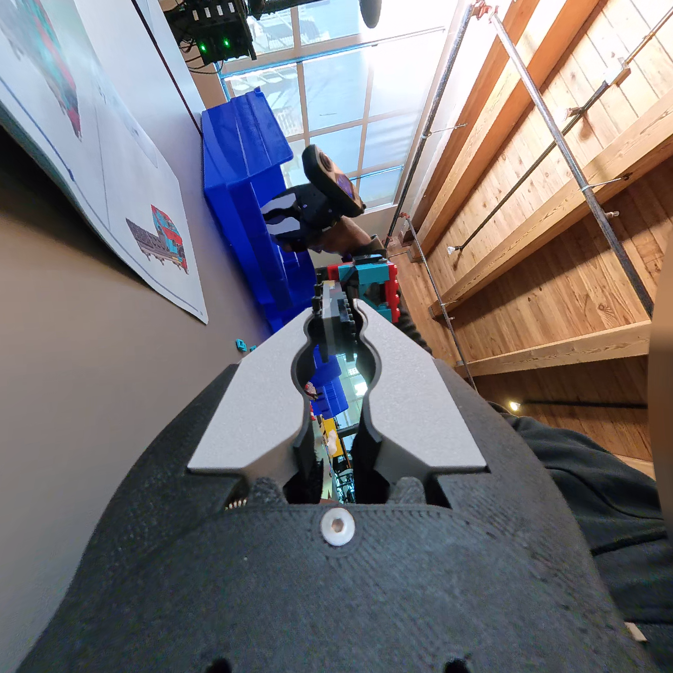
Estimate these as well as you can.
What is the distance between the camera and the surface at (26,191)? Reply in plain English.
Estimated at 0.09 m.

Which of the blue bin at (247,204) and the surface at (632,85) is the camera farther from? Reply in plain English.
The surface at (632,85) sits farther back.

what depth is the part-built lego model at (358,291) at
Reply in plain English.
It's roughly 0.16 m from the lens.

For this image, is the camera closer to the surface at (182,240) or not, when compared with the surface at (132,341)?
Nope.

What distance separates the surface at (477,289) from the camera? Reply in plain English.
It's 4.05 m away.

